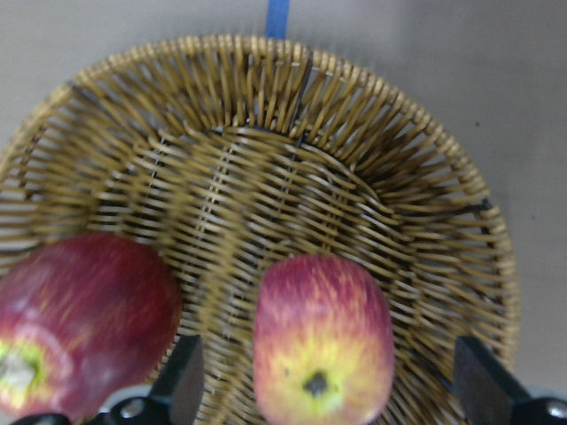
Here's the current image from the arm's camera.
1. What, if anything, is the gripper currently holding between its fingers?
Nothing is being held.
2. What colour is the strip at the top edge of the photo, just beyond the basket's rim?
The strip is blue.
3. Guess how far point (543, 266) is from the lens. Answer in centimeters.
about 23.4 cm
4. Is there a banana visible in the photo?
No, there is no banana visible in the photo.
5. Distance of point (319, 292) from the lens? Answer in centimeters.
about 17.2 cm
